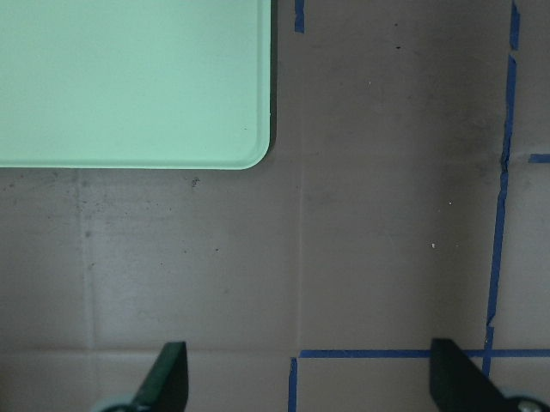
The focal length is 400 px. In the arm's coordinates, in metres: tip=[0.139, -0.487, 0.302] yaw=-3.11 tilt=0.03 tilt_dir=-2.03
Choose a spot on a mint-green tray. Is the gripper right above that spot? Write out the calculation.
Mint-green tray: at (113, 83)
Spot straight below the gripper: (285, 238)
Error right in the image ~ -0.183 m
Error up in the image ~ 0.177 m
Image right, in the arm's axes = (cos(yaw), sin(yaw)) = (cos(-3.11), sin(-3.11)) = (-1.000, -0.032)
Image up, in the arm's axes = (-sin(yaw), cos(yaw)) = (0.032, -1.000)
Move = error right * image right + error up * image up = -0.183 * (-1.000, -0.032) + 0.177 * (0.032, -1.000) = (0.189, -0.171) m
New position = tip + move = (0.139, -0.487) + (0.189, -0.171) = (0.328, -0.658) m
Length of the move = sqrt(0.189**2 + (-0.171)**2) = 0.255 m
Lined up (within 0.02 m)? 0.255 >= 0.02, so no
